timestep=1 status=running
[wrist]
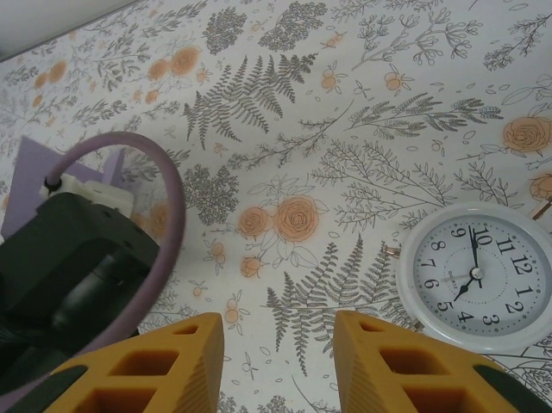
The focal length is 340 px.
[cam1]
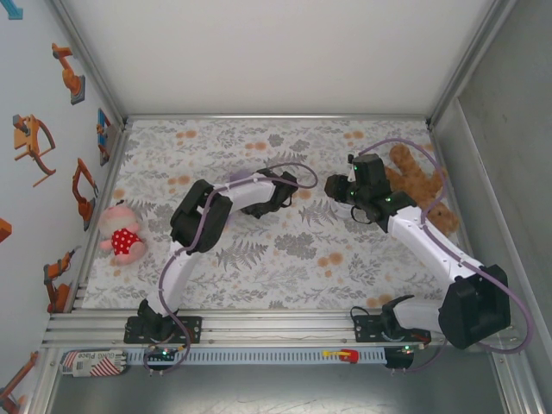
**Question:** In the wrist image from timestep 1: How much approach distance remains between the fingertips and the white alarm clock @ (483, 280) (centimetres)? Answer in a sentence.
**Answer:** Only counting the approach direction, the white alarm clock @ (483, 280) is forward of the fingertip plane by 8.2 centimeters.

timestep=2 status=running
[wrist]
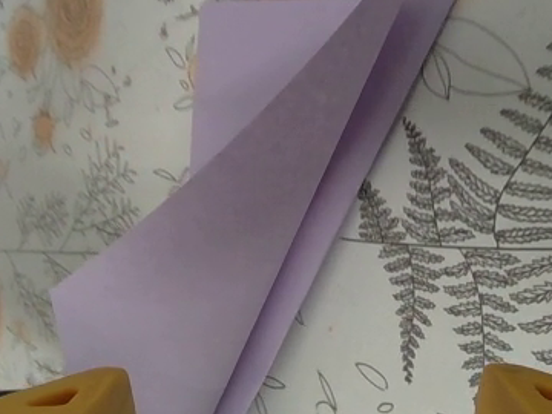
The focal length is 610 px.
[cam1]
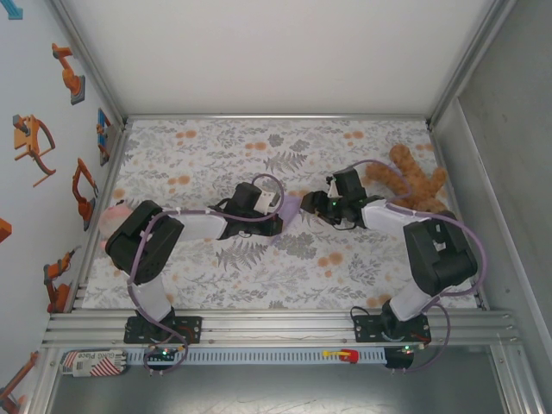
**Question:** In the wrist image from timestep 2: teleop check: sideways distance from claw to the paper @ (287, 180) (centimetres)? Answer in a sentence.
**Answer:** Taken left-right from the claw, the paper @ (287, 180) is located 0.4 centimeters left.

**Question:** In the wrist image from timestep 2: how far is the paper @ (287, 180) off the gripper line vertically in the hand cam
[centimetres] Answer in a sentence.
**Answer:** To bring the jaws onto the paper @ (287, 180) vertically in the wrist view, the gripper should travel 1.4 centimeters up.

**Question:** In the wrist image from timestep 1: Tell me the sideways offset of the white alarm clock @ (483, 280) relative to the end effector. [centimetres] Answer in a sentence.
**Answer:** For the fingers to line up with the white alarm clock @ (483, 280), the hand should shift 11.5 centimeters right.

